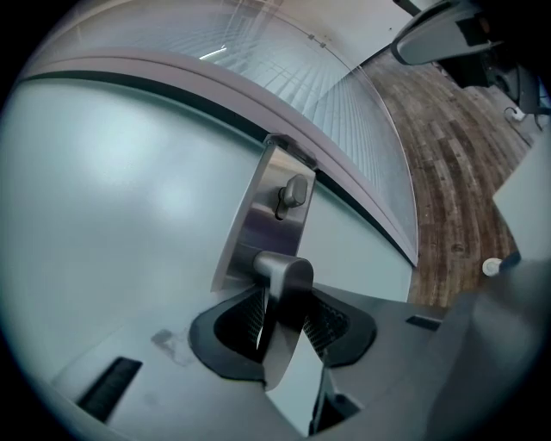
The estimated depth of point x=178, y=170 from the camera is 10.0 cm.
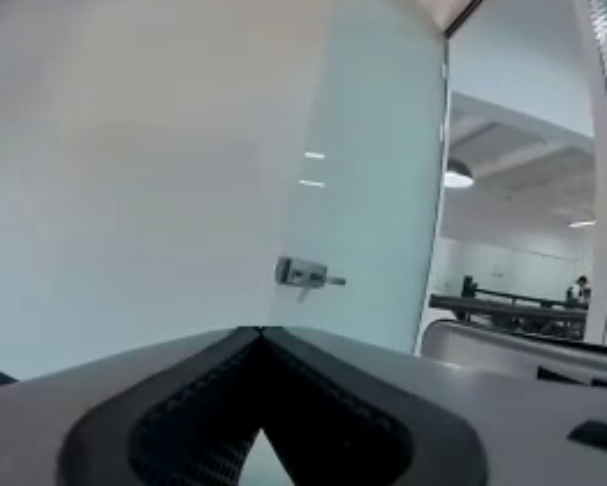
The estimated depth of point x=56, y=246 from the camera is 140.8 cm.
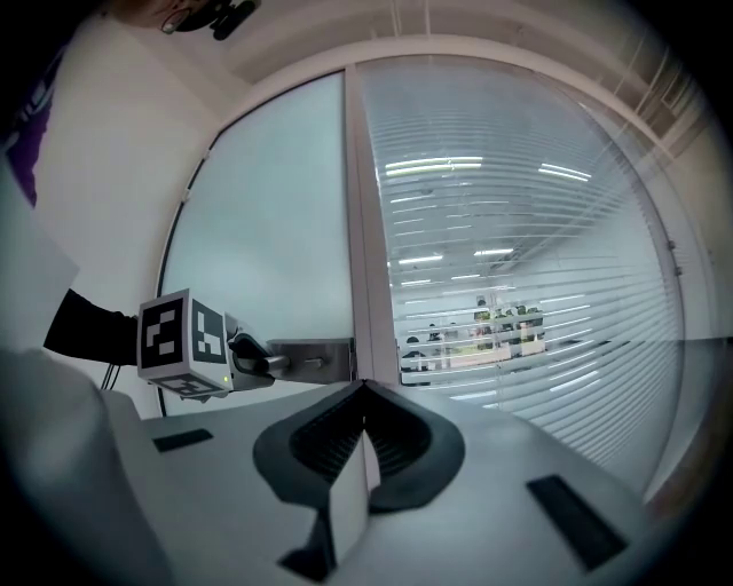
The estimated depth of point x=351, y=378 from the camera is 23.9 cm.
